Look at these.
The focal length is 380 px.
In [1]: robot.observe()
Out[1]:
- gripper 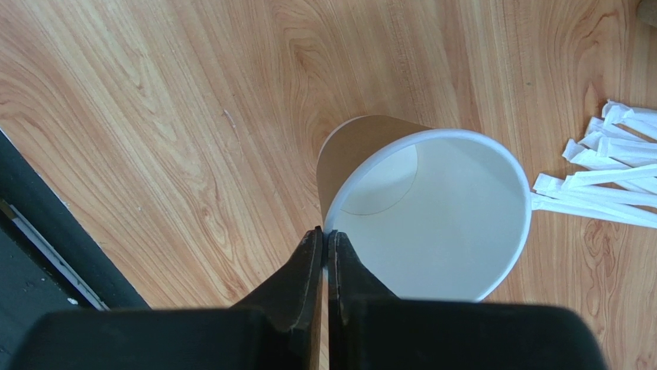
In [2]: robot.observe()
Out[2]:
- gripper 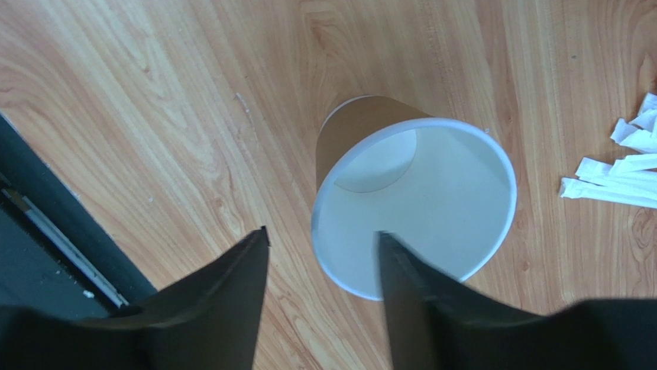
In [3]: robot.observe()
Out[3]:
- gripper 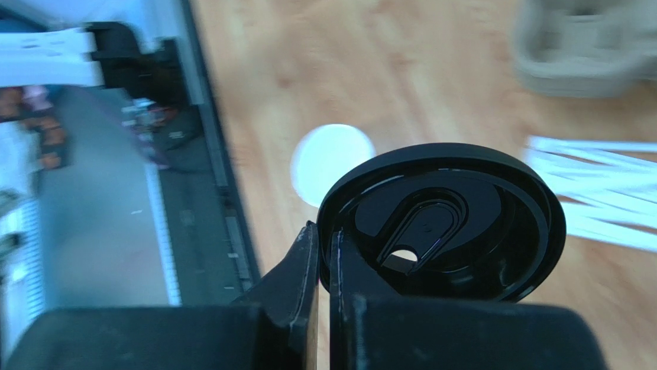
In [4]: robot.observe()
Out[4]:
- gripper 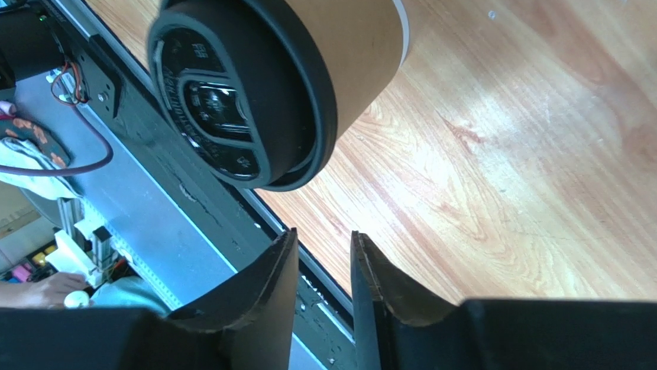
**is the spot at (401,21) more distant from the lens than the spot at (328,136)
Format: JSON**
{"answer": true}

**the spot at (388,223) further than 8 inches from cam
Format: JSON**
{"answer": true}

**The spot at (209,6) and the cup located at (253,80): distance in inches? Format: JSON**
{"answer_in": 1.1}

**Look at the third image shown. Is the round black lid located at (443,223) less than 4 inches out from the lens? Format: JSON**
{"answer": false}

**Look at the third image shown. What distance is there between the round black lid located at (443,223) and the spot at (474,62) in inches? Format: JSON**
{"answer_in": 13.9}

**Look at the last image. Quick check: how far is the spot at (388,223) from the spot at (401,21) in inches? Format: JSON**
{"answer_in": 5.7}

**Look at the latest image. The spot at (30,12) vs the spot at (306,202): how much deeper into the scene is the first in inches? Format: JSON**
{"answer_in": 2.6}

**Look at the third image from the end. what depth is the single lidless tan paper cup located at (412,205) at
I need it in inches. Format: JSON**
{"answer_in": 8.7}

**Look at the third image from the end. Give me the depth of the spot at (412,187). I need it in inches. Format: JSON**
{"answer_in": 9.1}

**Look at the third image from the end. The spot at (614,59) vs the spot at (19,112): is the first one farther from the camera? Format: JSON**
{"answer": true}

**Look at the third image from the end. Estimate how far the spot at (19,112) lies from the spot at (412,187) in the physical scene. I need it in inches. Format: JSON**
{"answer_in": 8.8}

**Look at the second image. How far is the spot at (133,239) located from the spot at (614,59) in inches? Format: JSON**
{"answer_in": 12.9}

